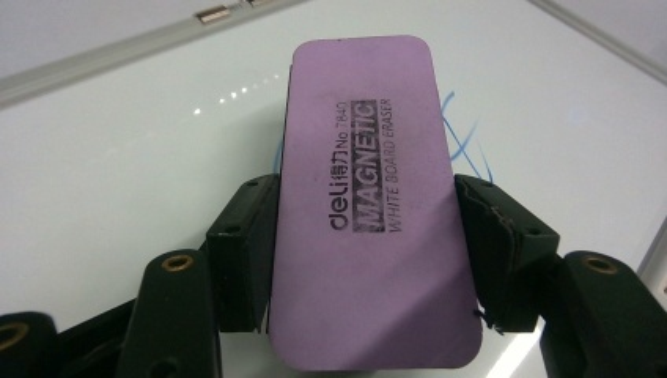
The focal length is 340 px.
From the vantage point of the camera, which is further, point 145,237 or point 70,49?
point 70,49

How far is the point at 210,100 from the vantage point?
0.17m

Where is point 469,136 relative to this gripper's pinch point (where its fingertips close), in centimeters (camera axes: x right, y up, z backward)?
(6.4, 3.6, -7.0)

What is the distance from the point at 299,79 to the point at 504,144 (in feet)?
0.41

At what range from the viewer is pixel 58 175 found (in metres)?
0.14

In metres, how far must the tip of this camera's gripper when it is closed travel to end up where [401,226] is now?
0.02

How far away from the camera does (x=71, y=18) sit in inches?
7.75

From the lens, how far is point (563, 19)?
0.859ft

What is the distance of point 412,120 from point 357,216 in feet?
0.12

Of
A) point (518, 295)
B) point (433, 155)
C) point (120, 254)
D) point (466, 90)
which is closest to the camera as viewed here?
point (518, 295)

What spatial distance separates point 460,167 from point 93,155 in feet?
0.55

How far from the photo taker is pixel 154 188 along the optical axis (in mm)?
141

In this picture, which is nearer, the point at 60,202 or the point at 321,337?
the point at 321,337

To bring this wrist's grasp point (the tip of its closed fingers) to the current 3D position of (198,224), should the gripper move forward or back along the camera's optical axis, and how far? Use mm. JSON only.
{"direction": "forward", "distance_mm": 22}

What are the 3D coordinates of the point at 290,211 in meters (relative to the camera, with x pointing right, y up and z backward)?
(-0.012, -0.006, -0.094)

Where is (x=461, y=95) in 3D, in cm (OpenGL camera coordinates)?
(7.5, 5.5, -20.0)

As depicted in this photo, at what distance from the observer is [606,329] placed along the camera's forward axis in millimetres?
51

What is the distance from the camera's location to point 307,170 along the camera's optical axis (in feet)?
0.33

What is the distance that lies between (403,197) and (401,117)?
0.092 ft

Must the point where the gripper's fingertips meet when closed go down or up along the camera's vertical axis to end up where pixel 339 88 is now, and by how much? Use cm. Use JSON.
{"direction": "up", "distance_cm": 4.1}

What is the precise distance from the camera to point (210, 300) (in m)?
0.06

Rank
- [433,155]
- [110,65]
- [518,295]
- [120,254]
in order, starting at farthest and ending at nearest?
[110,65] → [120,254] → [433,155] → [518,295]

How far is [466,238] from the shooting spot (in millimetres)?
90

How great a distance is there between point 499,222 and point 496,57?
0.19 metres

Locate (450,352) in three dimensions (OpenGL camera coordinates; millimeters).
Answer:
(27, -38, -79)

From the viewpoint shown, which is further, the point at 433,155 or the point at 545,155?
the point at 545,155

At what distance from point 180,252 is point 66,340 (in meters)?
0.02
